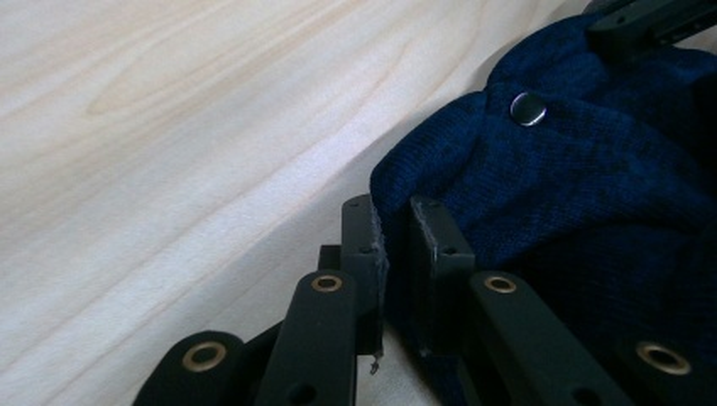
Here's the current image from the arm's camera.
A gripper closing on the silver snap button near x=528, y=107 needs an opening of about 1.1 cm.
In the depth comparison of the blue knit near x=592, y=195 and the silver snap button near x=528, y=107, the closer one is the blue knit.
